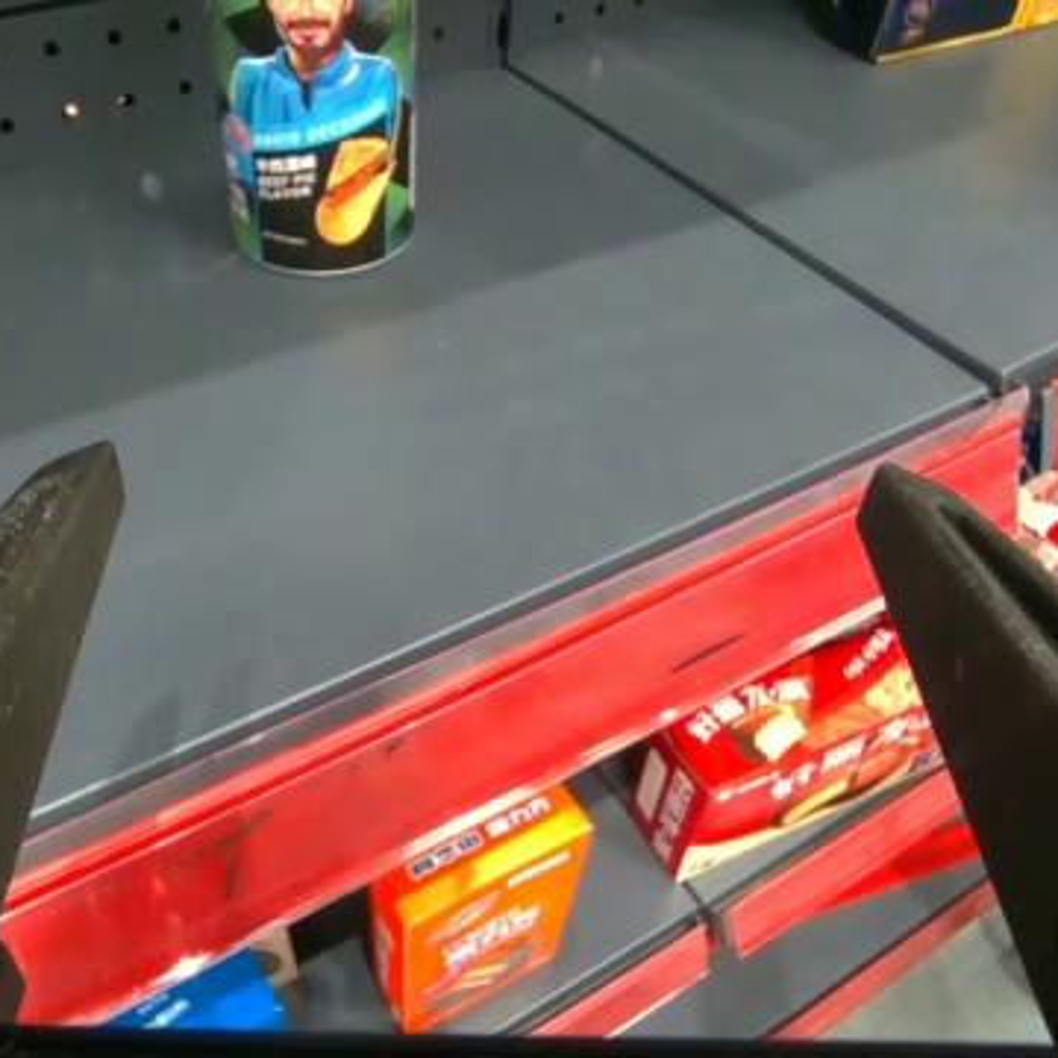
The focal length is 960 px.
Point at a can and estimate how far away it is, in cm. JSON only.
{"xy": [312, 57], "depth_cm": 29.6}
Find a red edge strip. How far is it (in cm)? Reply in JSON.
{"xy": [659, 980], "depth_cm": 56.3}
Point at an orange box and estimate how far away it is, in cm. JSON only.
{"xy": [468, 912], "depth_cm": 42.2}
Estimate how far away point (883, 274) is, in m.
0.343
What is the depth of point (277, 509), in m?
0.262
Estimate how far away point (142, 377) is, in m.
0.300
